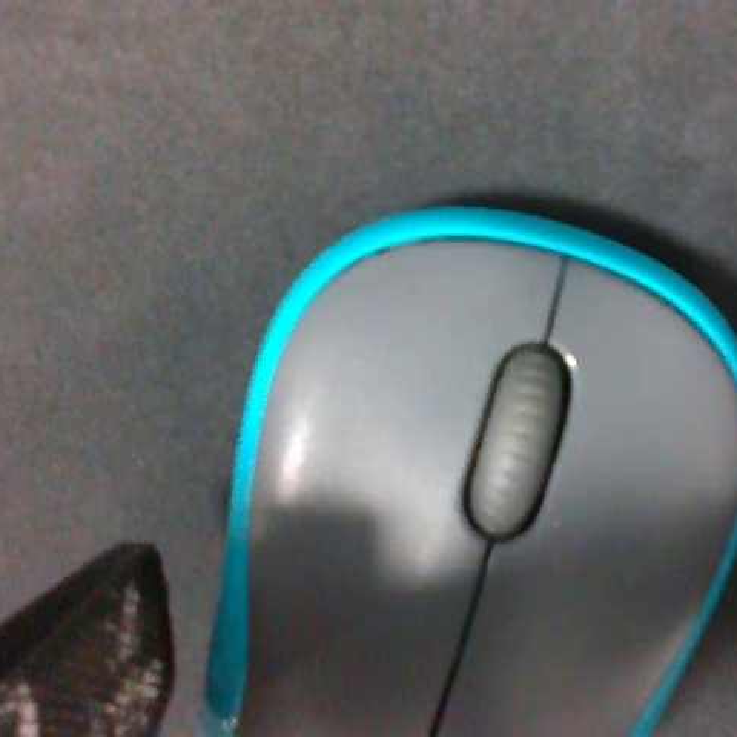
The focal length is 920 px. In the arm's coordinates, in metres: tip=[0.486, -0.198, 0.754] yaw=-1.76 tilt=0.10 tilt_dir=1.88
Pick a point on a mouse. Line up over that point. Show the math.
Mouse: pixel (496, 472)
Going straight down, the gripper lands at: (520, 612)
Offset right in the image ≈ -0.002 m
Offset up in the image ≈ 0.029 m
Image right, in the arm's axes = (cos(yaw), sin(yaw)) = (cos(-1.76), sin(-1.76)) = (-0.188, -0.982)
Image up, in the arm's axes = (-sin(yaw), cos(yaw)) = (0.982, -0.188)
Move = offset right × image right + offset up × image up = -0.002 × (-0.188, -0.982) + 0.029 × (0.982, -0.188) = (0.029, -0.003) m
Goal = tip + move = (0.486, -0.198) + (0.029, -0.003) = (0.515, -0.201) m
Distance to move = √(0.029² + (-0.003)²) = 0.029 m
Lined up before the move (within 0.02 m)? 0.029 ≥ 0.02, so no
